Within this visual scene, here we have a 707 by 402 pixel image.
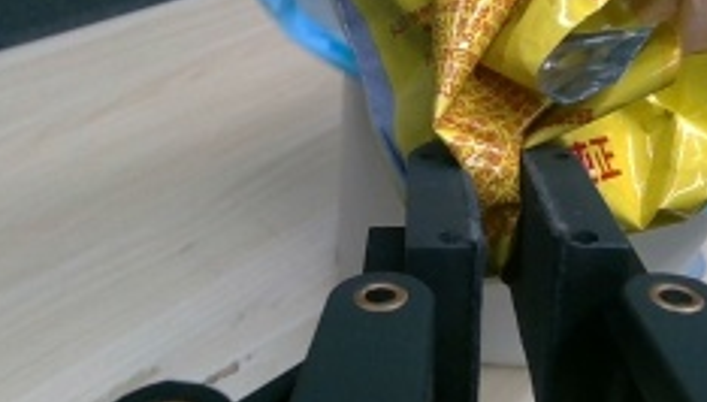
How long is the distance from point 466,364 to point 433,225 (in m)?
0.018

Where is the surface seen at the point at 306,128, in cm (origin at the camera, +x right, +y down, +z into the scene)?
(-3.2, -5.3, 47.7)

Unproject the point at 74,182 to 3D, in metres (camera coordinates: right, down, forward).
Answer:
(-0.171, -0.012, 0.427)

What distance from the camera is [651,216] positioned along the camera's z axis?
111 mm

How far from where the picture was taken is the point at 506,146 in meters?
0.100

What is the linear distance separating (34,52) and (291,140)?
219 mm

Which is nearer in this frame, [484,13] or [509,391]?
[484,13]

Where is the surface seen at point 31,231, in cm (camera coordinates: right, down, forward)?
(-18.1, 1.6, 39.7)

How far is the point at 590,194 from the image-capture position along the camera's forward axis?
8.5cm

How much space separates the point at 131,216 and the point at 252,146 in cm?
9.2

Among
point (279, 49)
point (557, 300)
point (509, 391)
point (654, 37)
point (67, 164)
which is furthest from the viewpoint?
point (279, 49)

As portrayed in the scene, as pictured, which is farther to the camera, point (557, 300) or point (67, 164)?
point (67, 164)

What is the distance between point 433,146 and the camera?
105 millimetres

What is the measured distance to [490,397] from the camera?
1.096 feet

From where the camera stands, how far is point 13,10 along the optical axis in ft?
6.036

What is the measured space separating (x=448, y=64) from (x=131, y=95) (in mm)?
440

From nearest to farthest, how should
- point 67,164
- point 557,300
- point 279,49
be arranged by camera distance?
point 557,300
point 67,164
point 279,49

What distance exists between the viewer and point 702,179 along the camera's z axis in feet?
0.363

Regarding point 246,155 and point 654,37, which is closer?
point 654,37

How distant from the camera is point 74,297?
0.366 m

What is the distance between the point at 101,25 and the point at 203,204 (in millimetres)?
233

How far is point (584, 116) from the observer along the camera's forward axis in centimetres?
10.8
